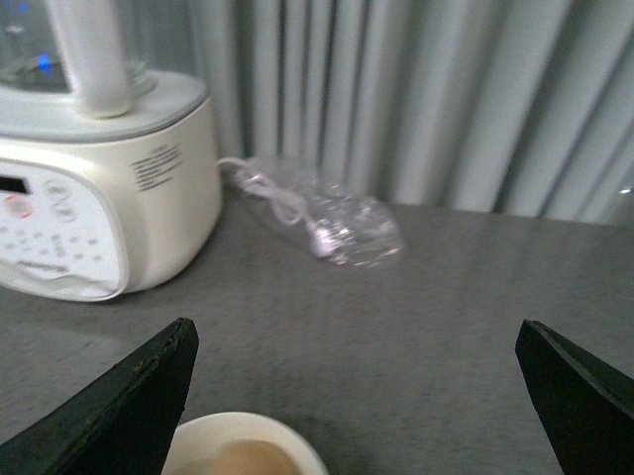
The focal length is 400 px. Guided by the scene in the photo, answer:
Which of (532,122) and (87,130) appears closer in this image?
(87,130)

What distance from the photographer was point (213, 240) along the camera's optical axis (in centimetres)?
47.3

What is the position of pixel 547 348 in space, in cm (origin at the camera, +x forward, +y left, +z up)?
(8.8, -5.2, -2.4)

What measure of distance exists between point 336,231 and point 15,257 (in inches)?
11.93

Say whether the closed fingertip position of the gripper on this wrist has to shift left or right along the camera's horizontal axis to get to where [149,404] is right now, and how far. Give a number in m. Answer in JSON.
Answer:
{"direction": "left", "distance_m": 0.041}

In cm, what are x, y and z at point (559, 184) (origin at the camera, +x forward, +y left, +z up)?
(56.8, -35.1, 8.4)

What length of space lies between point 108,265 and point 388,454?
264 millimetres

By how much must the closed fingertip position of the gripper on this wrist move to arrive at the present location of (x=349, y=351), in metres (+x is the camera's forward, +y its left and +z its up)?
(0.254, -0.020, -0.076)

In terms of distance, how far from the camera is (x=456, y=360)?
1.167 ft

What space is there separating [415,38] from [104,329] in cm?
47.0

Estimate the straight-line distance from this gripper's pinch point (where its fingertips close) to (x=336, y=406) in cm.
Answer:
23.4

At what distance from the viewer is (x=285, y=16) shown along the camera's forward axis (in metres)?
0.454

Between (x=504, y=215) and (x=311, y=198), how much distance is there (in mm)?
305

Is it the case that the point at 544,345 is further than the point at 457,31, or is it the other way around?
the point at 457,31

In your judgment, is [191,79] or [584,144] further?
[584,144]

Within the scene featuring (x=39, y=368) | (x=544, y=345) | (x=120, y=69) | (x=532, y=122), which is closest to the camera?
(x=544, y=345)

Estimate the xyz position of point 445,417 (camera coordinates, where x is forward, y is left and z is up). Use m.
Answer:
(0.309, -0.100, -0.138)

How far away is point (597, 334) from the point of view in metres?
0.397

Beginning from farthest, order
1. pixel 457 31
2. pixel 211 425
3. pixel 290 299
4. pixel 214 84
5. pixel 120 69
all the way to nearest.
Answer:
1. pixel 214 84
2. pixel 457 31
3. pixel 290 299
4. pixel 120 69
5. pixel 211 425

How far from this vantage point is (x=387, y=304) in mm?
409

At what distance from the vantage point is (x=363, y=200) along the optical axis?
0.475m

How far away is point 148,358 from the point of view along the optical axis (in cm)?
8.0

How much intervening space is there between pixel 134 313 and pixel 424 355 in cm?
27.3

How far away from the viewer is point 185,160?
34.9 centimetres

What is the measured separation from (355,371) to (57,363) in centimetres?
24.5

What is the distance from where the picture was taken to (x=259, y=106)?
20.59 inches

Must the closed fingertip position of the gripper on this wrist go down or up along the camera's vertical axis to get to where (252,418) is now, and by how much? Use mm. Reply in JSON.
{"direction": "down", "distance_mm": 87}
